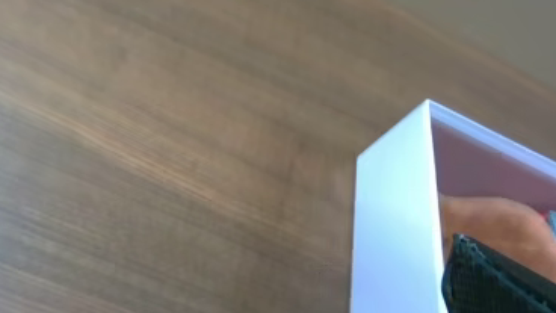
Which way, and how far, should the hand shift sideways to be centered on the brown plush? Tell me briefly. About 20.4 cm to the right.
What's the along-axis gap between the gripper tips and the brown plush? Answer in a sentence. It's 19.7 cm.
